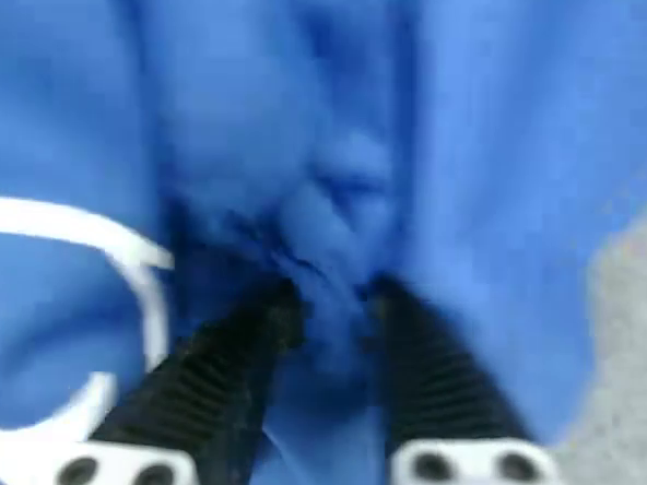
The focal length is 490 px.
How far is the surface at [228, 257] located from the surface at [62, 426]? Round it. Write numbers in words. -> seven centimetres
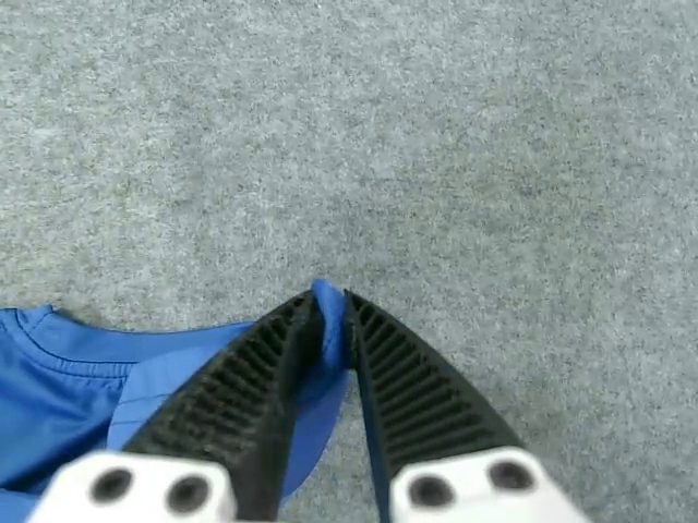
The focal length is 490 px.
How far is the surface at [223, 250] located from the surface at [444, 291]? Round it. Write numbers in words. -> thirteen centimetres
